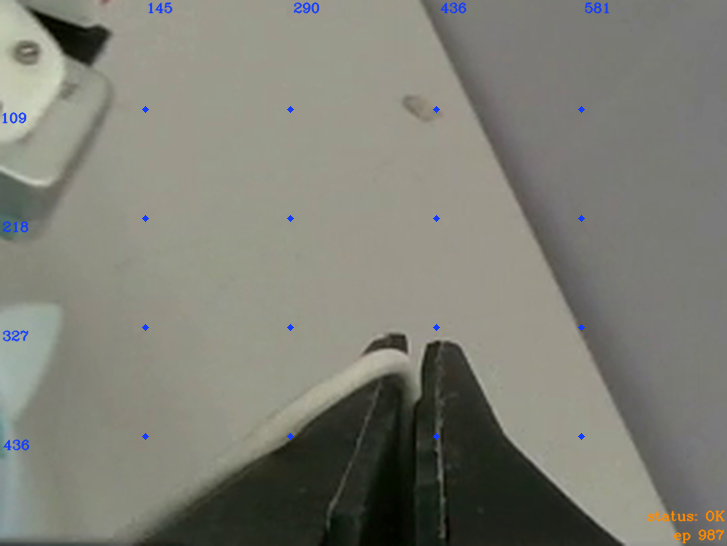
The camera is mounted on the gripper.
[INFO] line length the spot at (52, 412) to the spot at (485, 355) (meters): 0.283
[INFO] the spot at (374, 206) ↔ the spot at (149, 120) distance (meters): 0.161
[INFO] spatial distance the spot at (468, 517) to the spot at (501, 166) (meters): 0.767
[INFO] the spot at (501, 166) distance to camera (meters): 0.838
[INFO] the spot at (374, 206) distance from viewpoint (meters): 0.745
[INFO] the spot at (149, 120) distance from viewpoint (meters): 0.701
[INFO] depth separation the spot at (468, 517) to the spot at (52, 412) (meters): 0.490
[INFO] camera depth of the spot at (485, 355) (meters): 0.715
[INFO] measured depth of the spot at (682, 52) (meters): 0.675
